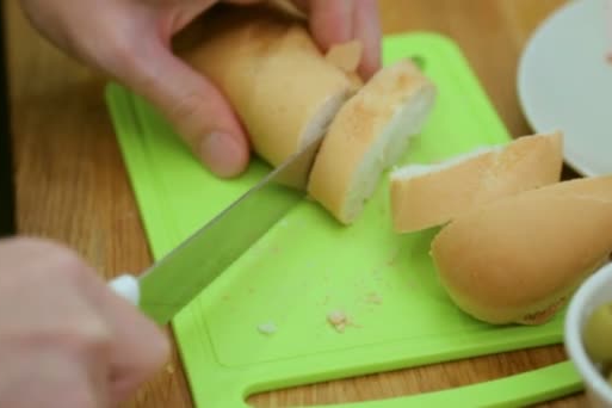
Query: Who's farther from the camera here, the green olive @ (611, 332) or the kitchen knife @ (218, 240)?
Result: the kitchen knife
